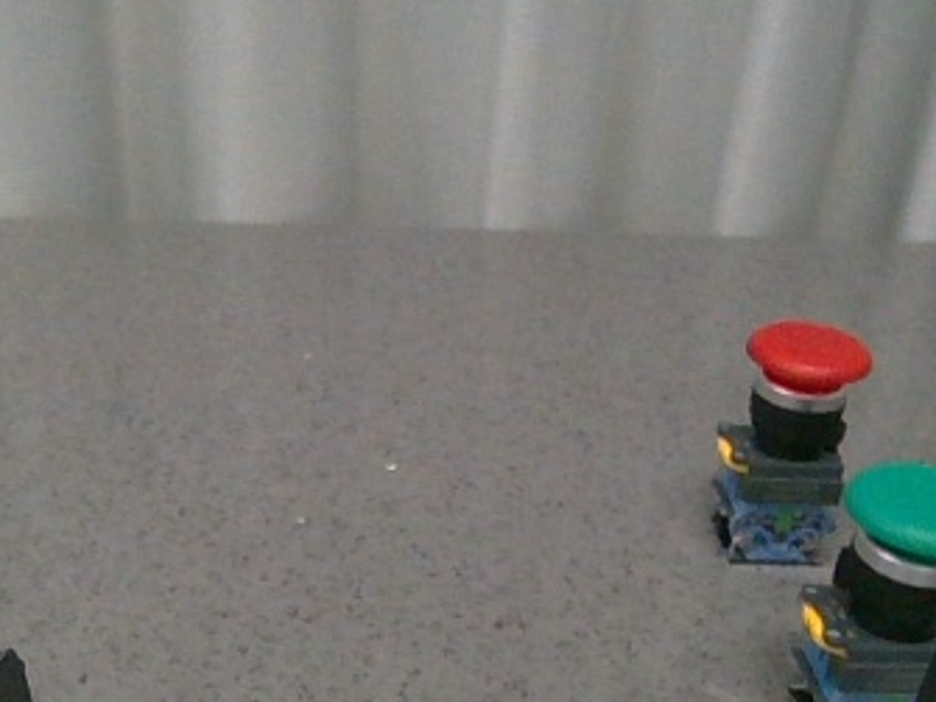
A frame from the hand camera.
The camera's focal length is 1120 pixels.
Query: Determine the physical width of the red-capped button near <811, 359>. Reply in plain English.
Result: Side to side, the width of the red-capped button near <811, 359> is about 38 mm.
Query: How distant is the red-capped button near <811, 359> from the green-capped button near <929, 513>? Reply in plain English.
Result: A string stretched from the green-capped button near <929, 513> to the red-capped button near <811, 359> would measure 90 mm.
